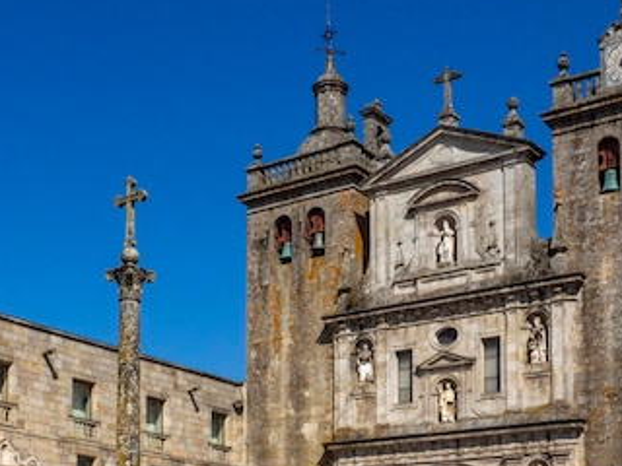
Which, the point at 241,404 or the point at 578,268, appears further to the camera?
the point at 241,404

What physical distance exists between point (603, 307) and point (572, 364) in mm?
1738

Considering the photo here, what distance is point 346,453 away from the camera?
39.2 m

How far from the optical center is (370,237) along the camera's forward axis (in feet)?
135

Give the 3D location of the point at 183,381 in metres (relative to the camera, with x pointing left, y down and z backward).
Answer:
(3.97, 4.64, -41.01)

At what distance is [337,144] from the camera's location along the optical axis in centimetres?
4247

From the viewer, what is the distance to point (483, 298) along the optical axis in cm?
3764

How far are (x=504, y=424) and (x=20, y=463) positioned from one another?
13156mm

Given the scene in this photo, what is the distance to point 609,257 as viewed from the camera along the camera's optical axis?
3600 centimetres

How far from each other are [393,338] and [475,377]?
9.94 feet

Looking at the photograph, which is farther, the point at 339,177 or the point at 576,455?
the point at 339,177

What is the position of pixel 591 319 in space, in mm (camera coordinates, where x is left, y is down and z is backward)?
(-7633, 2357, -36052)

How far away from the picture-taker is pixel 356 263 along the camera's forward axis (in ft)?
137

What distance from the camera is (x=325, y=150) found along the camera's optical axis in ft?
140

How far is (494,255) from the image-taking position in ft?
125

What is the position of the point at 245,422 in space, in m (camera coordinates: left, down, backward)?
(2.11, 6.14, -42.57)

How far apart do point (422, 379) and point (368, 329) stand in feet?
8.19

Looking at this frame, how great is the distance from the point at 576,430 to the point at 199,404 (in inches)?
481

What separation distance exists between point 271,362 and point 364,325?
3.94 metres

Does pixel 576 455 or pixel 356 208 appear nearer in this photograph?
pixel 576 455

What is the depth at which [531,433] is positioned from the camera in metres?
35.9
